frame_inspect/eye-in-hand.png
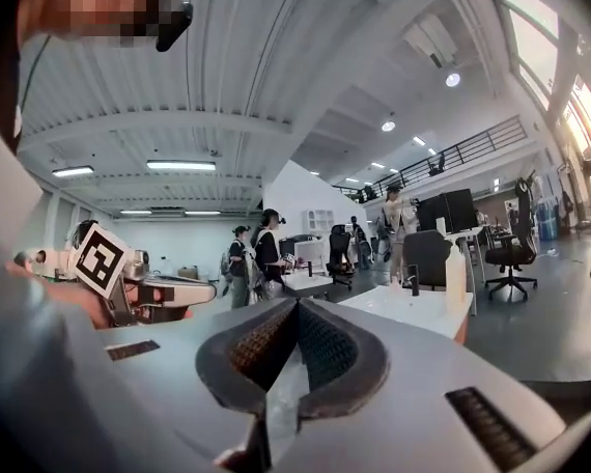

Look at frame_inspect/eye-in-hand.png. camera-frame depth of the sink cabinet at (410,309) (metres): 0.64
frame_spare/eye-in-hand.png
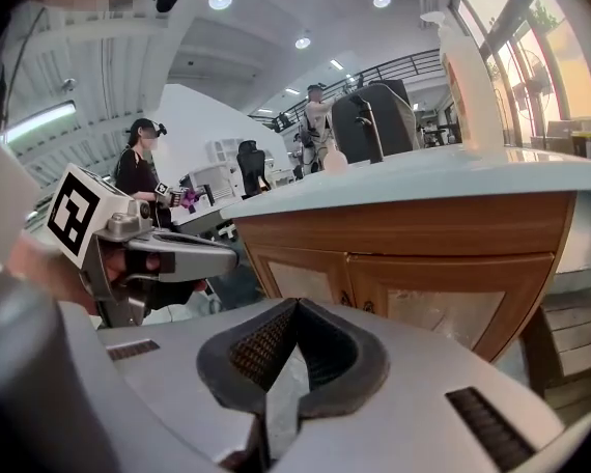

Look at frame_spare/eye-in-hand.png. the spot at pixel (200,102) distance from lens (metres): 2.64
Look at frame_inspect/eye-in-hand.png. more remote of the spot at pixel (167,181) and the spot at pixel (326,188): spot at pixel (326,188)
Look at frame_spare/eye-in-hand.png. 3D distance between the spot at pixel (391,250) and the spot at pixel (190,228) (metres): 0.90
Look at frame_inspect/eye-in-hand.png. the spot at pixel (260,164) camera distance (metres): 3.09
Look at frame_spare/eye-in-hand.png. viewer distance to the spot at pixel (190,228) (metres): 0.76
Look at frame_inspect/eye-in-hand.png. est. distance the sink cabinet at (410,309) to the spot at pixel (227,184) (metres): 3.93
